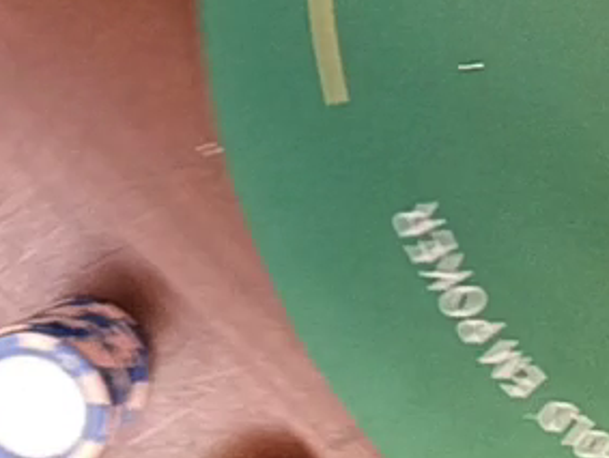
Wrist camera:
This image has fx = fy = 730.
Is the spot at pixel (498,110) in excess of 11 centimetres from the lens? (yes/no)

yes

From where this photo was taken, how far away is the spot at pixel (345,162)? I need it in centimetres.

21

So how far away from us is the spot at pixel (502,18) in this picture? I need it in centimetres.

21

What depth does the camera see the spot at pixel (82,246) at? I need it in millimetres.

215

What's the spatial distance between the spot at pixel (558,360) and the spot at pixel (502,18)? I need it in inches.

4

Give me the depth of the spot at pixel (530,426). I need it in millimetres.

226

